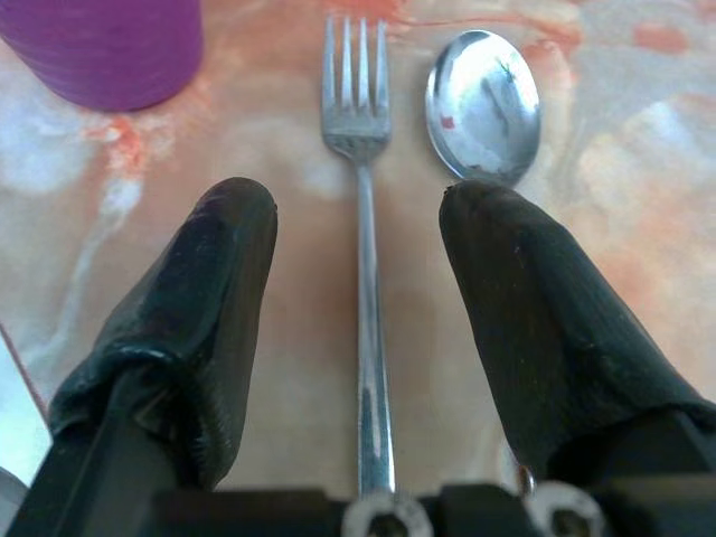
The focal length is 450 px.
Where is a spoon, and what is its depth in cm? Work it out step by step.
Location: (481, 95)
Opposite edges: (426, 97), (539, 115)
Apparent size = √((539 − 426)² + (115 − 97)²) = 114 px
Real size ≈ 3.9 cm
Depth = focal length × real size ÷ apparent size = 450 × 3.9 ÷ 114 = 15.4 cm
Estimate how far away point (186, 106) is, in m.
0.152
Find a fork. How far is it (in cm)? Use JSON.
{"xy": [356, 128], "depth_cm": 15.1}
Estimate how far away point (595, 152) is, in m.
0.159
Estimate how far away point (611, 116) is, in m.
0.167
